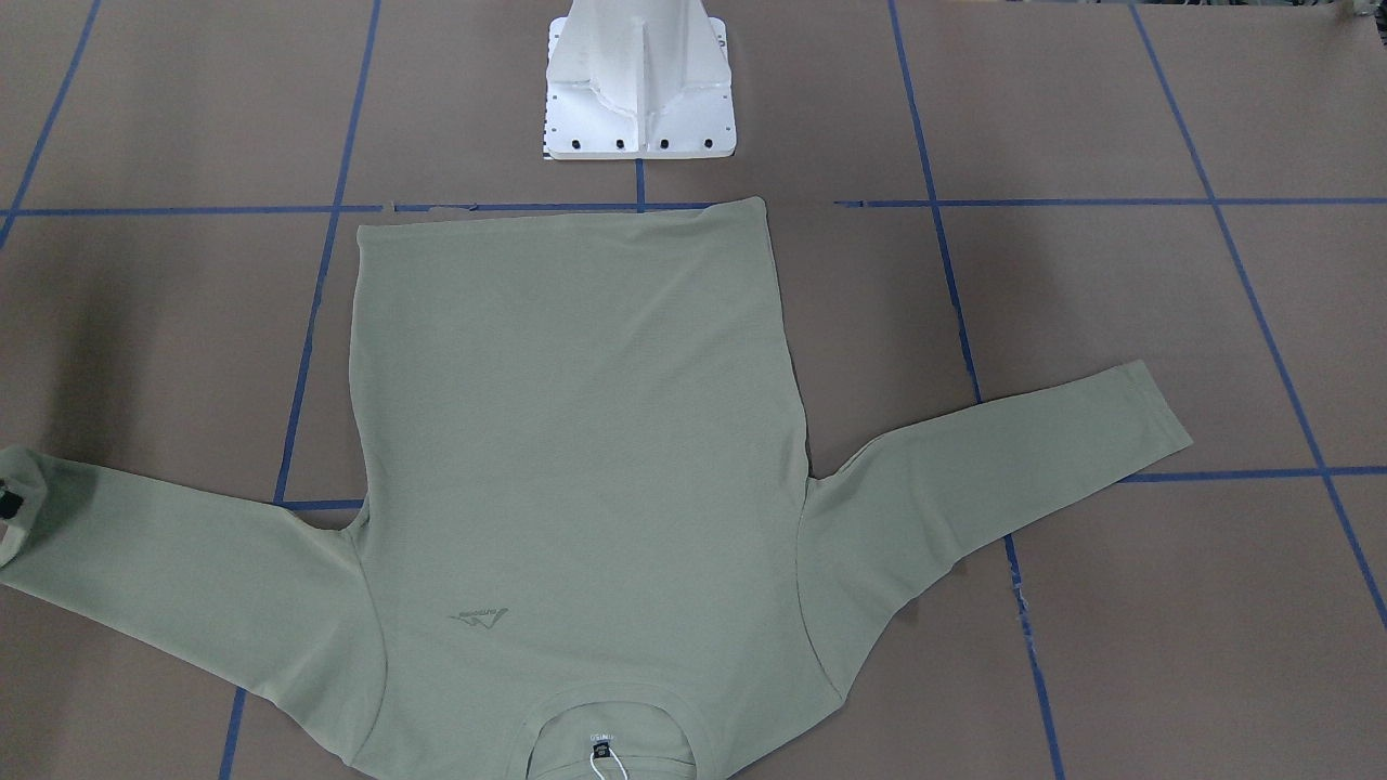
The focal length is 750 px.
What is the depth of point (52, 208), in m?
0.954
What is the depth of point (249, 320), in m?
0.903
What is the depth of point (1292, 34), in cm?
120.0
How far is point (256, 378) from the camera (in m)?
0.874
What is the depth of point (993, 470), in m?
0.860
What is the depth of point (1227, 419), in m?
0.904
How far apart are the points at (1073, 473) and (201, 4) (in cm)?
137.6
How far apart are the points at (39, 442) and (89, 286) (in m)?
0.206
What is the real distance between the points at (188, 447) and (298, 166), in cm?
40.8
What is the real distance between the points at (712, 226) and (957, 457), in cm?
42.2
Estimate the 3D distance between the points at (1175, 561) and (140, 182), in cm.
134.1
